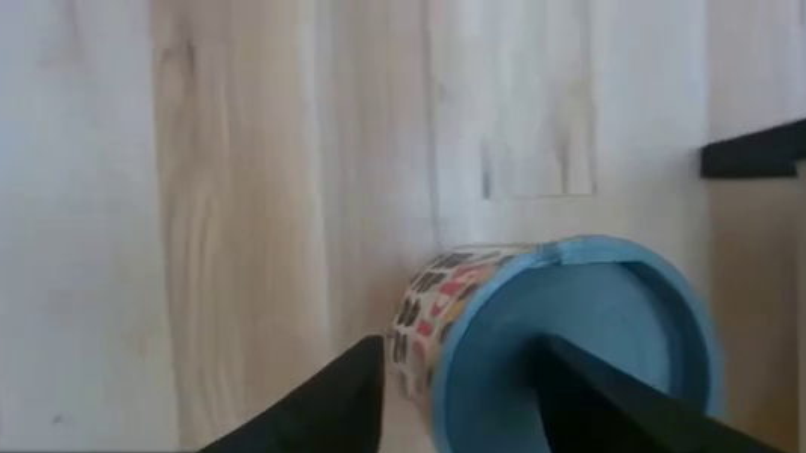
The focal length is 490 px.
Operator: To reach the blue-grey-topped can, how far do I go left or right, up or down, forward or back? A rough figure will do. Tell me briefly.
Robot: Roughly 1 in to the right, 1 in up and 0 in forward.
